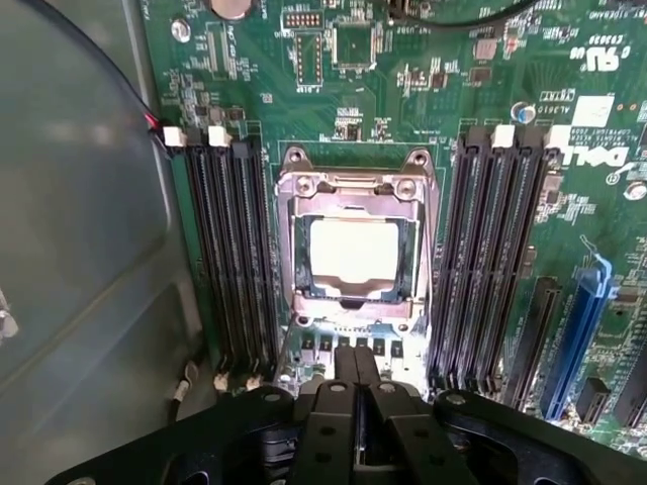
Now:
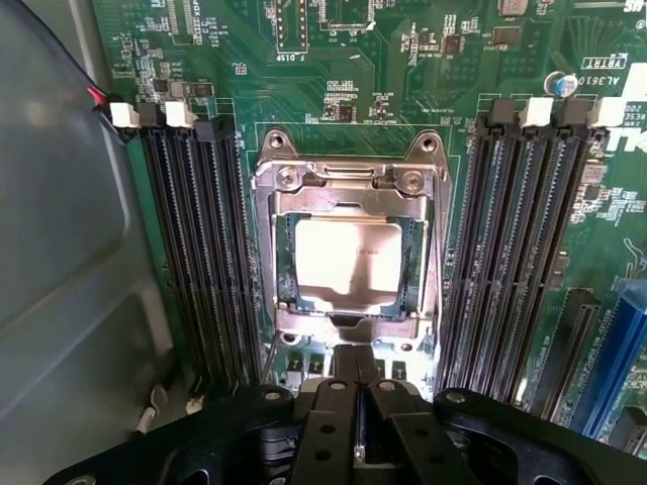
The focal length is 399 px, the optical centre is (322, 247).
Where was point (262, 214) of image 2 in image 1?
[282, 216]
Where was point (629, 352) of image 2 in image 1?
[586, 329]
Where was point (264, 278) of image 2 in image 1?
[283, 269]
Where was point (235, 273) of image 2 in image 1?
[258, 265]
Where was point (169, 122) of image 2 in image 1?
[211, 143]
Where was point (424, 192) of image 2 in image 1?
[416, 197]
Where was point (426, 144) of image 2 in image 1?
[417, 159]
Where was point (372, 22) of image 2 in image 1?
[374, 63]
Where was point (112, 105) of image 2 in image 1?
[165, 129]
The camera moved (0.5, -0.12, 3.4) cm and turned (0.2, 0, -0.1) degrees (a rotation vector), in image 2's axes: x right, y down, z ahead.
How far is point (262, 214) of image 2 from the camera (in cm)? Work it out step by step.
Match in image 1: (282, 216)
Lens distortion: small
Without the rotation = (282, 216) rotated by (-0.2, 0, 0.1) degrees = (282, 217)
Shift in x = 282 − 262 = 20 px
Pixels from centre = 282 − 322 = -40 px
Depth = (focal length × move right − pixels from centre × move ahead) / shift = (399 × 0.5 − (-40) × 3.4) / 20 = (199.5 − (-136)) / 20 = 335.5 / 20 = 16.8 cm
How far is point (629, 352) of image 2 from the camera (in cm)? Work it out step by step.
Match in image 1: (586, 329)
Lens distortion: small
Without the rotation = (586, 329) rotated by (-0.2, 0, 0.1) degrees = (586, 331)
Shift in x = 586 − 629 = -43 px
Pixels from centre = 586 − 322 = 264 px
Depth = (focal length × move right − pixels from centre × move ahead) / shift = (399 × 0.5 − 264 × 3.4) / (-43) = (199.5 − 897.6) / (-43) = -698.1 / (-43) = 16.2 cm
